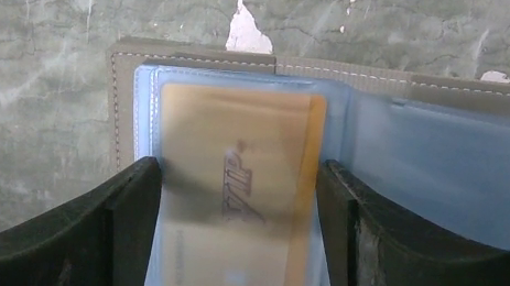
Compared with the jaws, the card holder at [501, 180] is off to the right.
